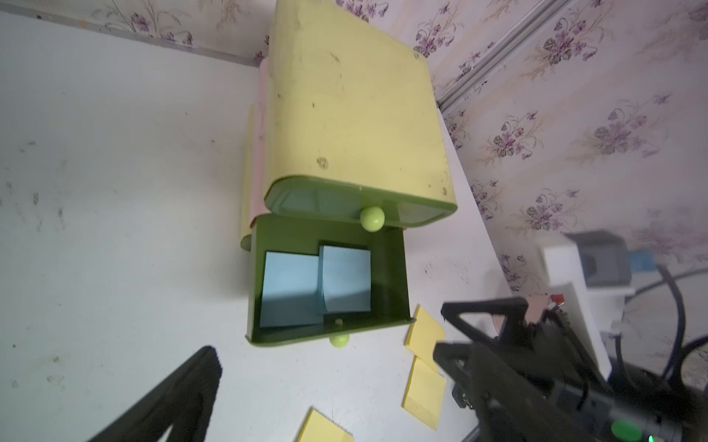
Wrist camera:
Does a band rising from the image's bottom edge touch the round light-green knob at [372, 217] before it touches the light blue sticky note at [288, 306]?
no
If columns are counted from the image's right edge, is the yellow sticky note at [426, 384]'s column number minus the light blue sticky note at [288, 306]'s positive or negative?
negative
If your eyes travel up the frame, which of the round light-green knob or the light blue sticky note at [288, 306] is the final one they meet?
the round light-green knob
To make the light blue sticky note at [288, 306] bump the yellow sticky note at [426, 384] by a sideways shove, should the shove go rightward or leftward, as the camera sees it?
rightward
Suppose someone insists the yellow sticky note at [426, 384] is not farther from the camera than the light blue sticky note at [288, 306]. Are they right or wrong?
wrong
